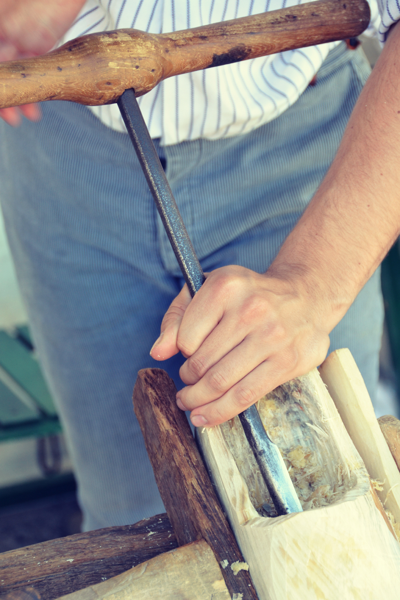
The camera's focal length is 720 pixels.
the metal tool shaft breadth:
1.6 cm
